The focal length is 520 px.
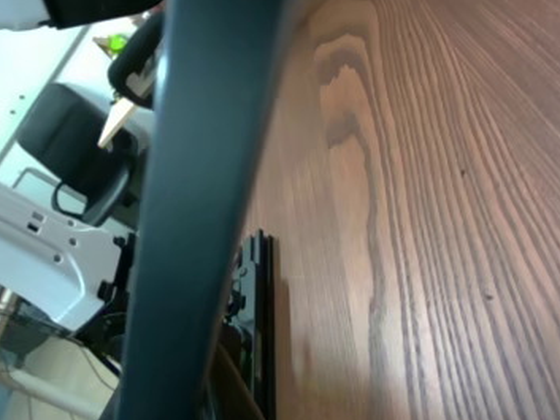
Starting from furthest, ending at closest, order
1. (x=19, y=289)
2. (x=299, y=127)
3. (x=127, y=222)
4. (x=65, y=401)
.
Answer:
(x=127, y=222), (x=65, y=401), (x=299, y=127), (x=19, y=289)

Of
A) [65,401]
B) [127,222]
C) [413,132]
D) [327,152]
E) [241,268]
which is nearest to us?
[413,132]

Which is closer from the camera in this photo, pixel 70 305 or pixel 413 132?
pixel 70 305

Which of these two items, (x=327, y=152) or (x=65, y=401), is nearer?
(x=327, y=152)

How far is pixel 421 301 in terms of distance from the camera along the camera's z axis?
36.9 cm

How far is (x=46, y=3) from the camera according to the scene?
20.1 centimetres

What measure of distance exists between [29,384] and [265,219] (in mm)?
1154

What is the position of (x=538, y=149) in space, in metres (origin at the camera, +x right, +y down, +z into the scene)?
(0.162, -0.040, 0.362)

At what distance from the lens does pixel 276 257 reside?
52.2 cm

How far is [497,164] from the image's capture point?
0.38 m

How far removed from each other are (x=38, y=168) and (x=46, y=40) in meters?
0.72

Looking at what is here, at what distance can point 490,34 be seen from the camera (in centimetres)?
45.1

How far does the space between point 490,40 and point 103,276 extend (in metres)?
0.36

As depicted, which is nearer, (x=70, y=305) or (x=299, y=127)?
(x=70, y=305)

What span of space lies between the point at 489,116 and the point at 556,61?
0.05 m

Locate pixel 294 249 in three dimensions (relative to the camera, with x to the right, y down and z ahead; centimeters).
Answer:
(1.1, 3.7, 50.4)

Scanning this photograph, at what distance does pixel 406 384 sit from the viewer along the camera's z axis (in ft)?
1.13

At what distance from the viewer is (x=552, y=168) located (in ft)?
1.14

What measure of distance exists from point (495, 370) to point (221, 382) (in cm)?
27.1

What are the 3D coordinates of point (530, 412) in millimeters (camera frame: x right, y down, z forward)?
(121, 100, 287)

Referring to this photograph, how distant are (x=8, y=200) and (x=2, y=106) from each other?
2632 mm

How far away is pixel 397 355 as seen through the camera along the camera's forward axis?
0.36 metres

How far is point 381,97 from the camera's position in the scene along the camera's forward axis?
1.720ft
